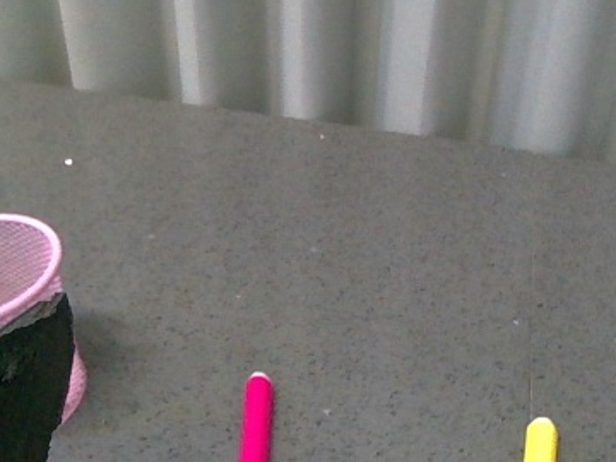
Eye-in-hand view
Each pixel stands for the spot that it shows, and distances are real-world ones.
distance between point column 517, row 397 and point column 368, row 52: 38.5 cm
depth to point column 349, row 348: 43.5 cm
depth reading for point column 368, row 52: 66.8 cm
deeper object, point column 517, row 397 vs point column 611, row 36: Point column 611, row 36
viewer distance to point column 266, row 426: 37.8 cm
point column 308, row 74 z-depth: 66.5 cm
